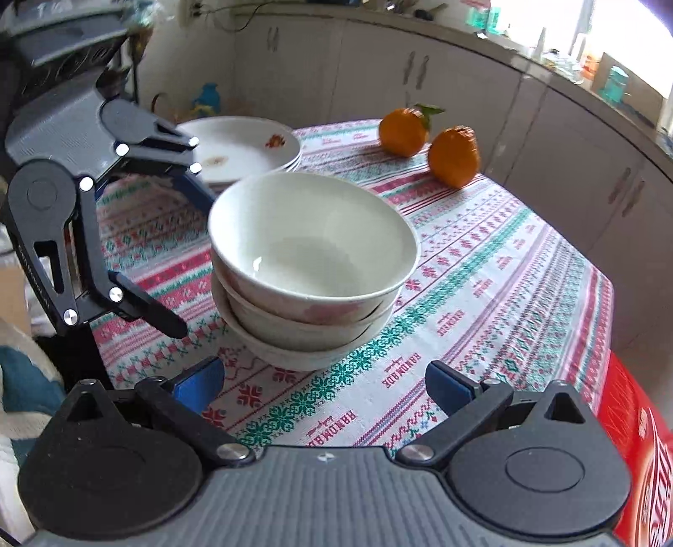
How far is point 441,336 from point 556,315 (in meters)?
0.17

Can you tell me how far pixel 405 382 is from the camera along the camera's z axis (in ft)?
0.70

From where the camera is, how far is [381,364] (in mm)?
218

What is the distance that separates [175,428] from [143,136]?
187mm

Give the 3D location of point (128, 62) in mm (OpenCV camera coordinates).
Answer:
(-997, -1144, 1034)

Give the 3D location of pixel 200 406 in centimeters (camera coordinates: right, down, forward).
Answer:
(-4.8, 4.6, 10.8)

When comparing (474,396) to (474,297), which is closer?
(474,396)

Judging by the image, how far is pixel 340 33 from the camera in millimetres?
1001

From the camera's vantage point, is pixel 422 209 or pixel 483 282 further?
pixel 422 209

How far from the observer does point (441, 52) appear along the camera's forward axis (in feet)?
2.63

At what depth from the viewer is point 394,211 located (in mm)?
186

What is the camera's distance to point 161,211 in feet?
0.95

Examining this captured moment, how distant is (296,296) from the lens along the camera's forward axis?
0.12 metres

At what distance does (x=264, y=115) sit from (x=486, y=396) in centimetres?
189.1

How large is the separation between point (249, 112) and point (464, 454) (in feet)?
6.58

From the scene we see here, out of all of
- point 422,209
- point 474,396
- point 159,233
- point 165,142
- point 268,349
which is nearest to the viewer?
point 474,396

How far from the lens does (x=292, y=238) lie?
0.674 feet

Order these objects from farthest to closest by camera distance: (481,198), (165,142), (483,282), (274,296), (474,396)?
(481,198) → (483,282) → (165,142) → (274,296) → (474,396)

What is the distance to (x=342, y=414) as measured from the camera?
0.622 feet

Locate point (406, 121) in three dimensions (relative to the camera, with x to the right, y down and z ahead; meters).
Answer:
(0.122, -0.254, 0.419)

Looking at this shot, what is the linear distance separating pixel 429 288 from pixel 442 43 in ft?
3.36

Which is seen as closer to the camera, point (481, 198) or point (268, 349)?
point (268, 349)

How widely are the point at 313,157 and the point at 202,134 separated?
0.524 ft
